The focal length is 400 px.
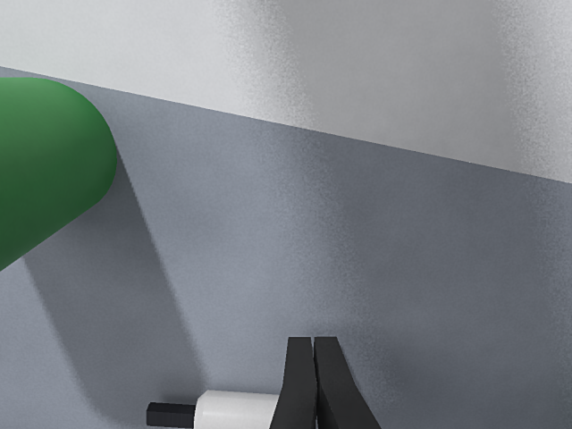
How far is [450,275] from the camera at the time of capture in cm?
13.1

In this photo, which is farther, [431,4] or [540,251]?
[540,251]

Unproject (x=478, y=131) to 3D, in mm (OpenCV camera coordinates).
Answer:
(56, -24, 117)

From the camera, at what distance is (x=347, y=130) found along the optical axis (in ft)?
0.380

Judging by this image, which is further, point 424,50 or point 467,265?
point 467,265

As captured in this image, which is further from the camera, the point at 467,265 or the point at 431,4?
the point at 467,265

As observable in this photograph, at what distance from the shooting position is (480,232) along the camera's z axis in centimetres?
12.7

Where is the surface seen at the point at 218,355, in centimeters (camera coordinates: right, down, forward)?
(-2.3, 4.9, 13.9)

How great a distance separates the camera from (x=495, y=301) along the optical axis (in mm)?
135

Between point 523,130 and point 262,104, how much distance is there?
0.076 meters

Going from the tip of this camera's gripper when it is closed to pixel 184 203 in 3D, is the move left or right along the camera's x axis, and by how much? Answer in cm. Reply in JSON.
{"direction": "left", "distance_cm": 3.9}

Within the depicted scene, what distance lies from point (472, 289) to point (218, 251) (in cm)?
8.4

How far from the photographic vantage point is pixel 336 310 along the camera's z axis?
0.441 feet

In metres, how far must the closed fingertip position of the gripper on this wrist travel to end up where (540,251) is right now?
0.081

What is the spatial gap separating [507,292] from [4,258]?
0.459 feet

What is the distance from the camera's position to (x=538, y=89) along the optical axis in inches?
4.48

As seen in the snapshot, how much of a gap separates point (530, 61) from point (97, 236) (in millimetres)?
135

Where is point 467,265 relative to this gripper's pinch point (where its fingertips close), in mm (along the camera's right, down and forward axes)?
(51, -30, 3)

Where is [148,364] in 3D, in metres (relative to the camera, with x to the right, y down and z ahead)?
(-0.047, 0.052, 0.140)

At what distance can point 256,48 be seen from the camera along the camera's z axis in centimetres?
10.8

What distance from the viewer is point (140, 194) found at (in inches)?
4.72

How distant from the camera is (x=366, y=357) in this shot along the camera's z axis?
0.141 metres

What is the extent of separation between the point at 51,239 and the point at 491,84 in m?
0.137

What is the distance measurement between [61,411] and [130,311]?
1.99 inches
